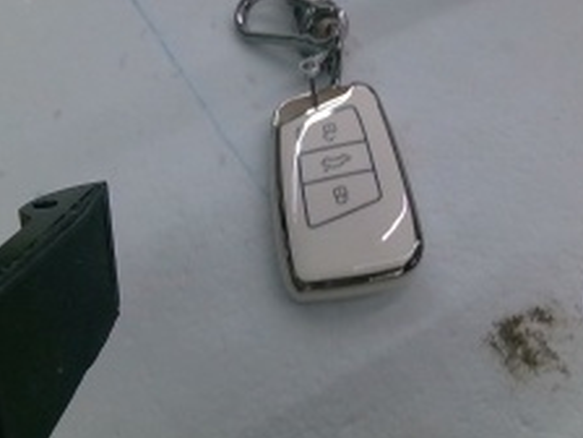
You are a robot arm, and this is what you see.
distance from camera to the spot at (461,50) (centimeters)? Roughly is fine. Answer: About 21 cm.
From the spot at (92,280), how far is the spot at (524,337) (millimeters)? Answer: 128 mm or so.
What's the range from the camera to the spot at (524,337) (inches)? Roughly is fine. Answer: Looks like 7 in.
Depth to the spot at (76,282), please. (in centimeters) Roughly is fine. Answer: Around 9 cm.
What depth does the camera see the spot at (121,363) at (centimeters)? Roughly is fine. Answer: I'd estimate 16 cm.
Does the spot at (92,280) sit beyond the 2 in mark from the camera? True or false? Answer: True
